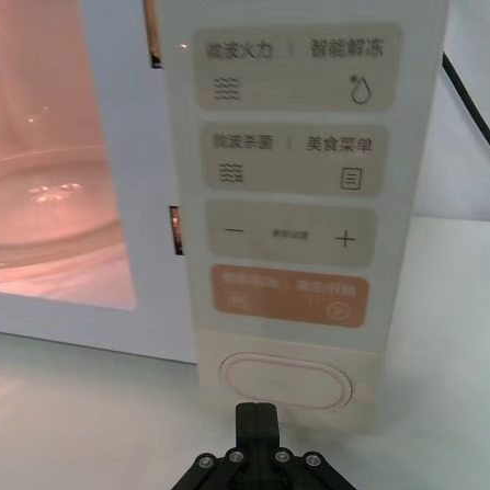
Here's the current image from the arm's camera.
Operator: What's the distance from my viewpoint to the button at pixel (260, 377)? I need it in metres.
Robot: 0.193 metres
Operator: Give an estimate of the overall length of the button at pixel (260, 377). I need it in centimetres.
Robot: 5.8 centimetres
